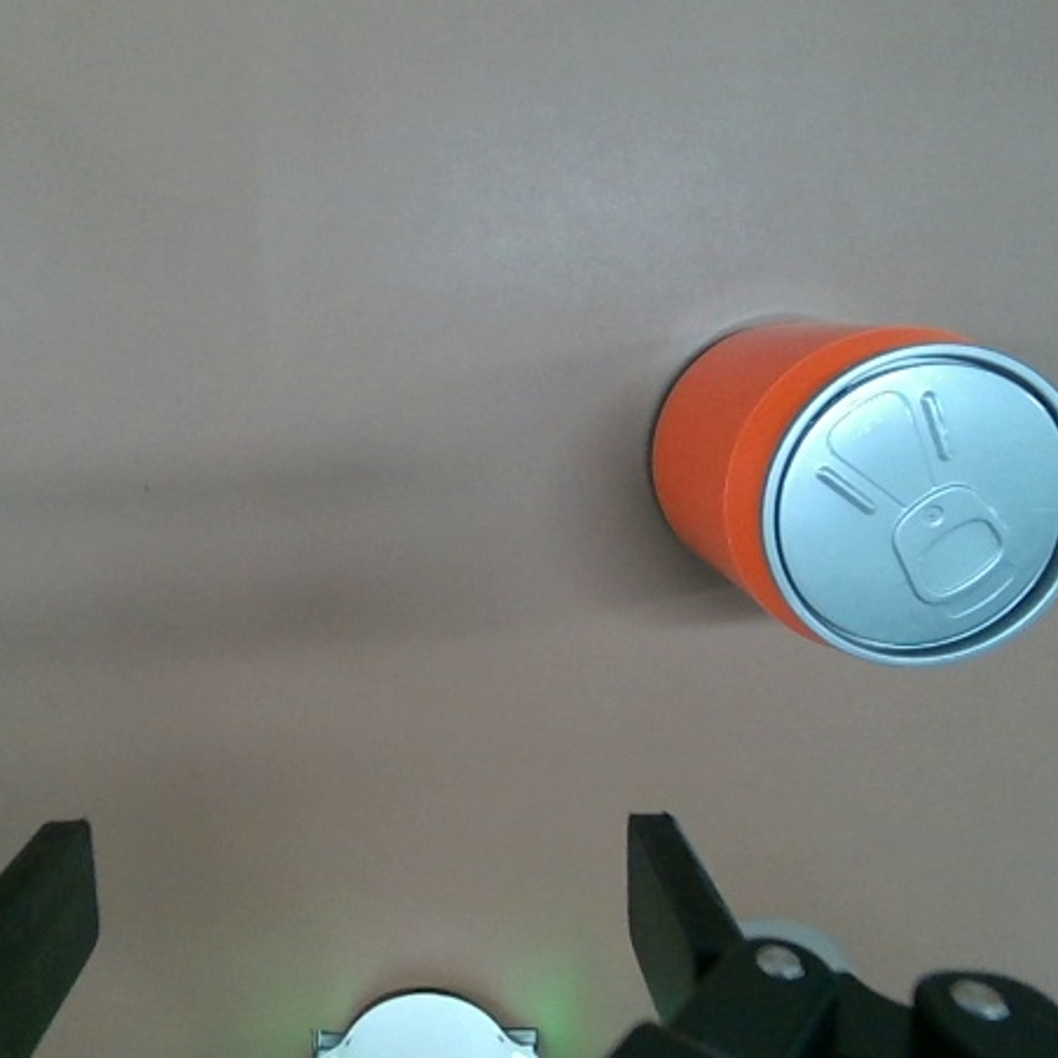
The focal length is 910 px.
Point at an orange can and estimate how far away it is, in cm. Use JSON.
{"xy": [888, 478], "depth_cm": 44.1}
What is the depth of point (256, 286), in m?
0.629
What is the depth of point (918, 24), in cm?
58.7
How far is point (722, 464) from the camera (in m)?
0.494
